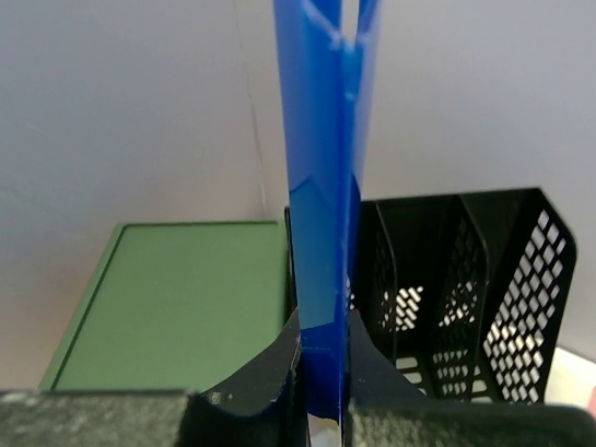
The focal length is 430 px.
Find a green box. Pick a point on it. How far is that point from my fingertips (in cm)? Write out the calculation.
Where the fingertips would meet: at (331, 316), depth: about 14.9 cm
Green box: at (180, 305), depth: about 37.9 cm
Ahead = object depth - fingertip depth = 37.9 - 14.9 = 23.0 cm
Right of the fingertips: about -14.3 cm
Down from the fingertips: about 1.8 cm
Distance = sqrt(ahead^2 + right^2 + down^2) = sqrt(23.0^2 + (-14.3)^2 + 1.8^2) = 27.1 cm
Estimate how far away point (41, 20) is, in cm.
35.8
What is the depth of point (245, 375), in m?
0.09
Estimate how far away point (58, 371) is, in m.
0.33
